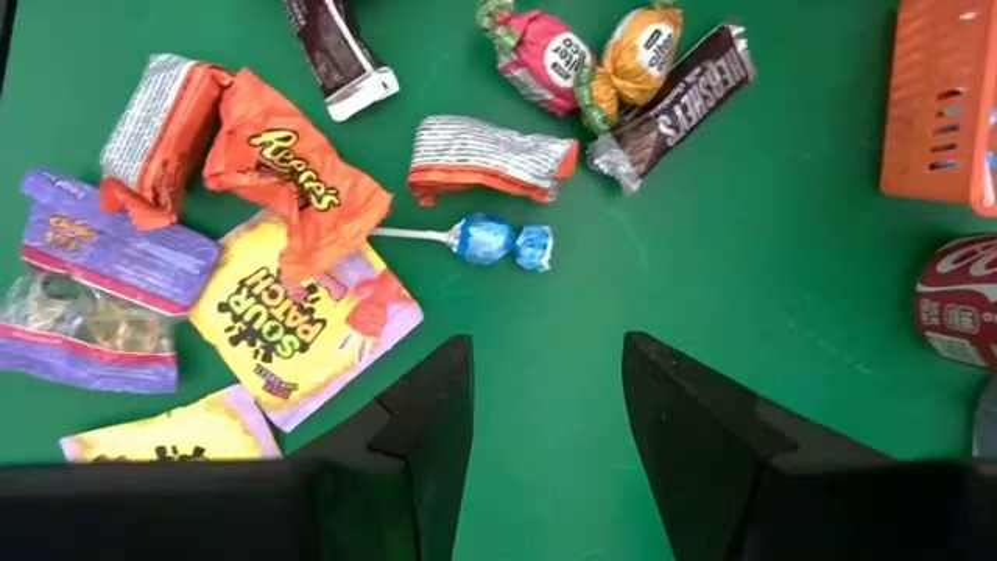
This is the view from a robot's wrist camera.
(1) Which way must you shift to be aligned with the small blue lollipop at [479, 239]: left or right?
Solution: Left.
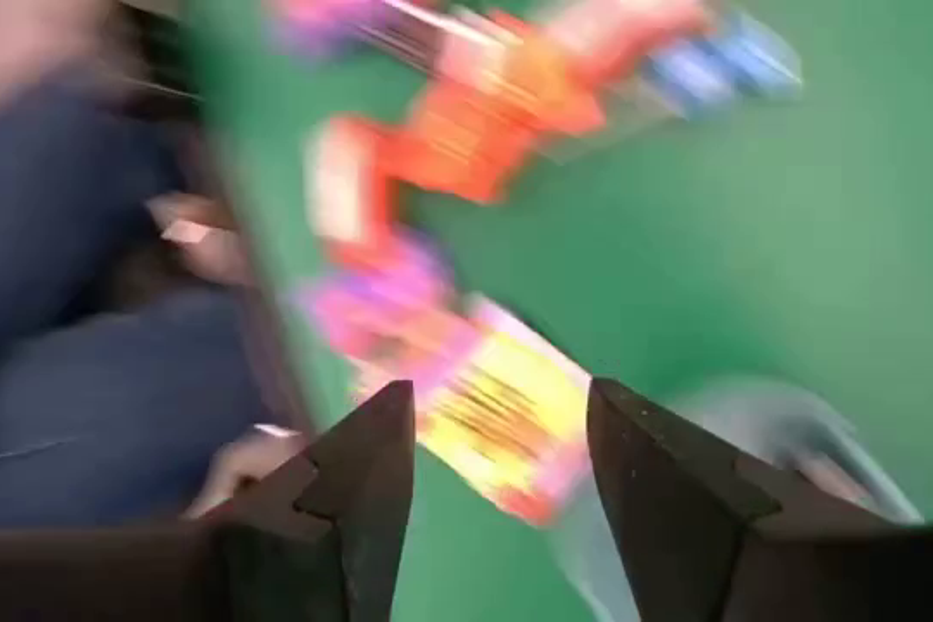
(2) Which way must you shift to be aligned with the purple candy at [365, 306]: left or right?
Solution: Left.
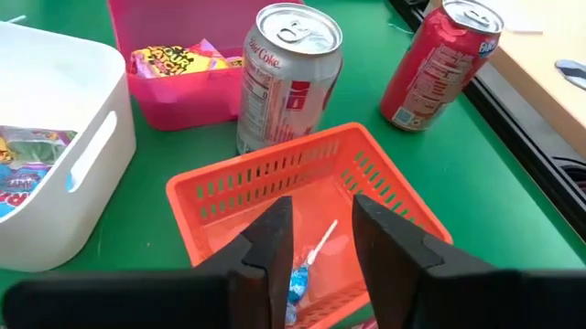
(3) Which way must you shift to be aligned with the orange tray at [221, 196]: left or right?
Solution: Left.
